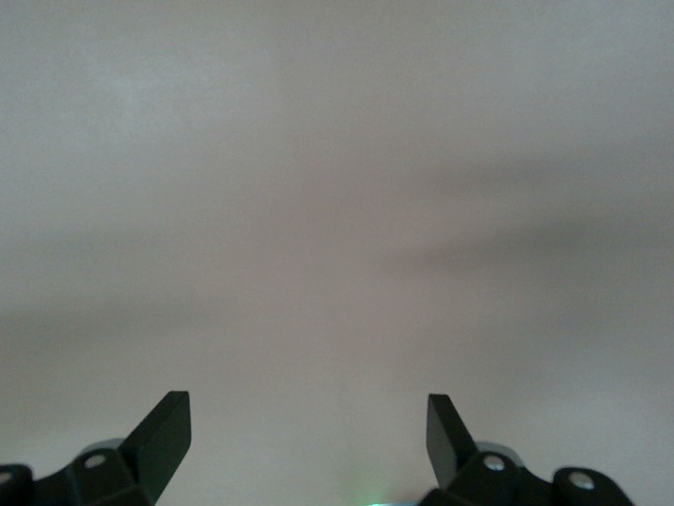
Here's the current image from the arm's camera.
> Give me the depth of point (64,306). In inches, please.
roughly 20.0 in
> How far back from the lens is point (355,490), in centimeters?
roughly 60.9 cm
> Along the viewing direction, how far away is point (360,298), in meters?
roughly 0.502 m
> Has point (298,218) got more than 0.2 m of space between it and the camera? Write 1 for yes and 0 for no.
1
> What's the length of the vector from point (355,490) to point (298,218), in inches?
roughly 16.8 in
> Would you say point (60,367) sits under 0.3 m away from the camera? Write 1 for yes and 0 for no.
0
